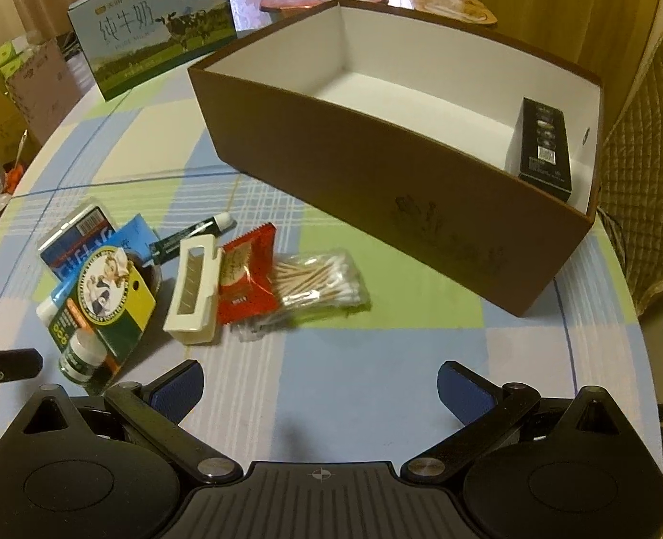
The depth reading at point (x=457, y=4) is 42.3 cm.
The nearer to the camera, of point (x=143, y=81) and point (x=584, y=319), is point (x=584, y=319).
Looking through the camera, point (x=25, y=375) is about 20.8 cm away.
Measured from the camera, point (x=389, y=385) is 22.8 cm away.
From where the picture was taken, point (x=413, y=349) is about 24.1 cm away.
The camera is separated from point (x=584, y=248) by 27.8 cm.
